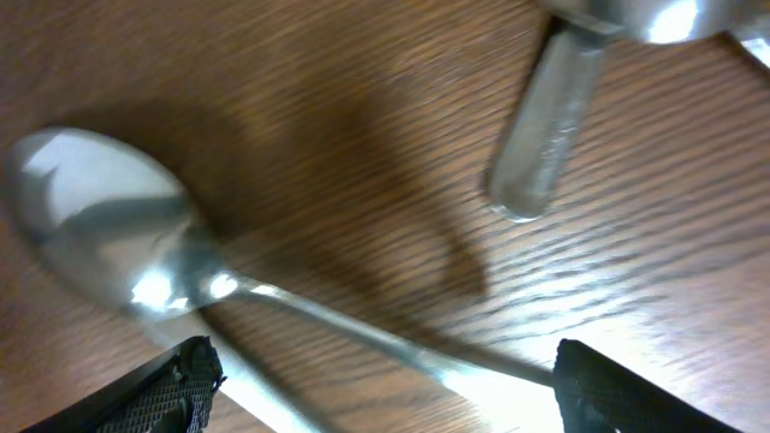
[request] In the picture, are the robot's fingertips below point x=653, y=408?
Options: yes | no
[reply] no
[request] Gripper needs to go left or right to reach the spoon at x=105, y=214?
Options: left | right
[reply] left
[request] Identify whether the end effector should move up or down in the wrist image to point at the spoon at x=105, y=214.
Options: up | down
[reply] up
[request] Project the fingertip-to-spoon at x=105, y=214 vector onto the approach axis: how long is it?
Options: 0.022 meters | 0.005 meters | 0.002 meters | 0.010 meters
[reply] 0.022 meters
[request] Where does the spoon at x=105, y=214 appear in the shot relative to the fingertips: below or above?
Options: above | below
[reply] above
